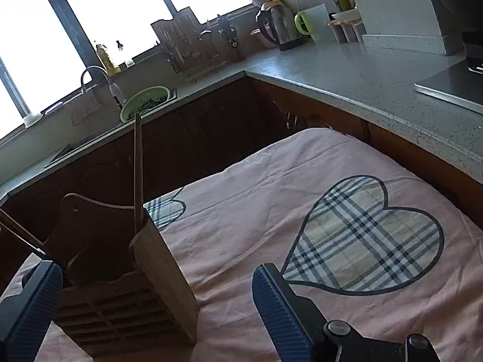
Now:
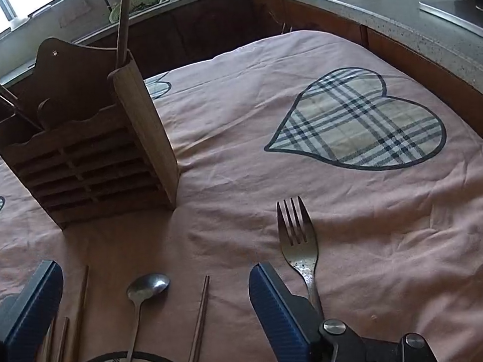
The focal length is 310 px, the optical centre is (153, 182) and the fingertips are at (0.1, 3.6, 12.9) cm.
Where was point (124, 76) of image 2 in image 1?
[143, 241]
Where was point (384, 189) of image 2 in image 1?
[382, 313]
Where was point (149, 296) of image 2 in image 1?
out of view
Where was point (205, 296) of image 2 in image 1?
out of view
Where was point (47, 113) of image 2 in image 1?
[75, 271]
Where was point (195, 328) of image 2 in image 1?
out of view
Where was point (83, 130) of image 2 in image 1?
[109, 289]
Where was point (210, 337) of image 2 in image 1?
out of view
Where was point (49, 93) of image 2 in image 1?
[74, 245]
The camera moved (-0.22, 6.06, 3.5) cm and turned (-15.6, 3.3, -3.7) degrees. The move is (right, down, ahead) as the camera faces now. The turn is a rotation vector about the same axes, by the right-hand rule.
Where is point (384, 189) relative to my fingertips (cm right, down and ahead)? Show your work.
Same point in image 1: (382, 313)
Lens distortion: too large to triangulate
Estimated depth ≈ 18.7 cm
Right of the camera ≈ 17.6 cm
Down from the camera ≈ 0.5 cm
Offset = (right, down, depth) - fingertips = (17.6, 0.5, 18.7) - (0.1, 3.6, 12.9) = (17.5, -3.1, 5.8) cm
Between the fingers? no
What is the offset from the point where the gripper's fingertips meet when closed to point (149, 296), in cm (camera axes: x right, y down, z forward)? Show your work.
Same point in image 1: out of view, so can't triangulate
Estimated depth ≈ 21.2 cm
Right of the camera ≈ -0.3 cm
Down from the camera ≈ 8.2 cm
Offset = (right, down, depth) - fingertips = (-0.3, 8.2, 21.2) - (0.1, 3.6, 12.9) = (-0.4, 4.6, 8.3) cm
Between the fingers? no
